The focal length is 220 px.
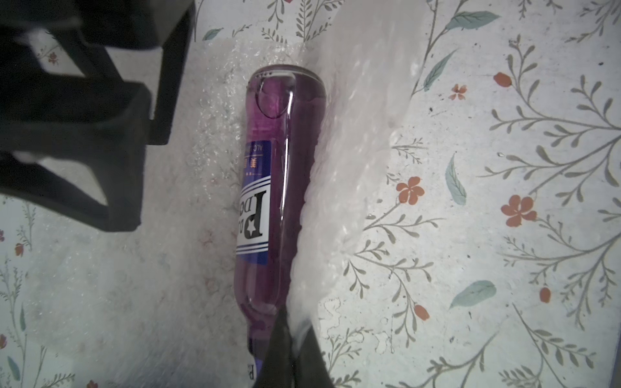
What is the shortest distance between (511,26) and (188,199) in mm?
263

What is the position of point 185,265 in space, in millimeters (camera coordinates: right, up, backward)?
(-97, -61, -192)

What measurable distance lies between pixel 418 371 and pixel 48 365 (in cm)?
36.7

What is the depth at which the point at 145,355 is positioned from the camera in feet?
0.66

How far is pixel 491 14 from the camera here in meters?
0.14

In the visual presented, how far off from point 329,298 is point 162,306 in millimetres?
151

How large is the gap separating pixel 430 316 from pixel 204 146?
21.0 cm

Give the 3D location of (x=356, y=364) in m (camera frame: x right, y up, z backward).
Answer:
(0.043, -0.115, -0.155)

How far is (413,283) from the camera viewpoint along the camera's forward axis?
0.15m

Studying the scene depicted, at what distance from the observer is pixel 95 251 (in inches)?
8.67

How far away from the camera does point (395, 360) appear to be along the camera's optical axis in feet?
0.49

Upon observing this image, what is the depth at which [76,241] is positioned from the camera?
0.23 meters

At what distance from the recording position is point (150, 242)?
20.3 centimetres

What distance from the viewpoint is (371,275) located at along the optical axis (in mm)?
155

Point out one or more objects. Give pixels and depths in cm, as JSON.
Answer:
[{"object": "wine bottle", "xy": [278, 184], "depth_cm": 13.4}, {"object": "bubble wrap", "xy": [100, 285], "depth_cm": 21.7}]

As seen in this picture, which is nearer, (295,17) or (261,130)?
(261,130)

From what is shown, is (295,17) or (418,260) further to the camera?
(295,17)
